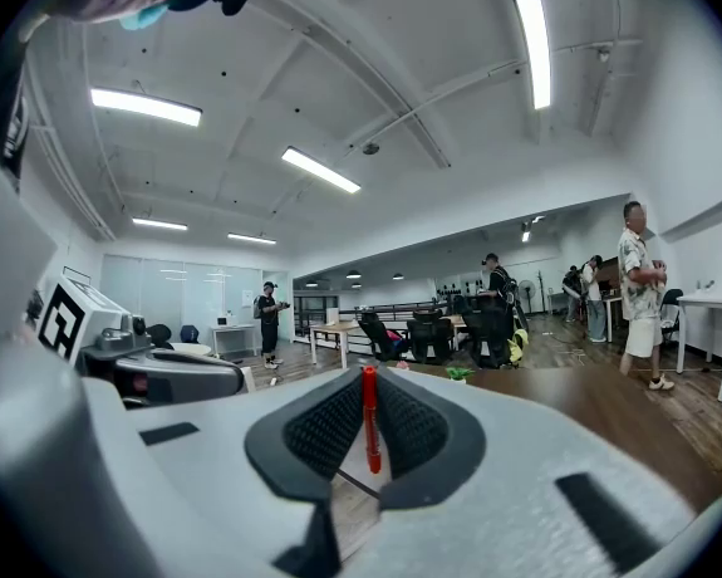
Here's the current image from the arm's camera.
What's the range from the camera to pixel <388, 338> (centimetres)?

258.4

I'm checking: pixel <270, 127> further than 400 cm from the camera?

no

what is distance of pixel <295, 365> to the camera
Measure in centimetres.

363.8

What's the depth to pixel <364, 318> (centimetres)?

267.5

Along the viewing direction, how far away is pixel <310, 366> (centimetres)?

351.3

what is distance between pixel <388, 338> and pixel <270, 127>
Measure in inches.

141.6

